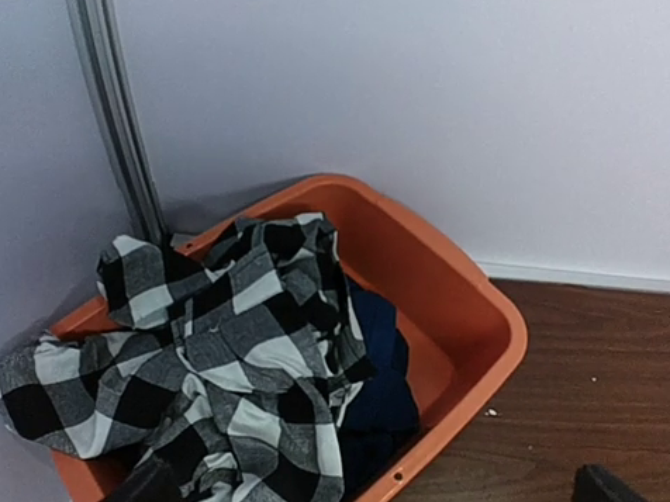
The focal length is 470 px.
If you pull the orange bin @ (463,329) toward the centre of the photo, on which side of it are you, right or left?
Left.
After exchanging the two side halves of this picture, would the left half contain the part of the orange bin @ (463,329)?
Yes.
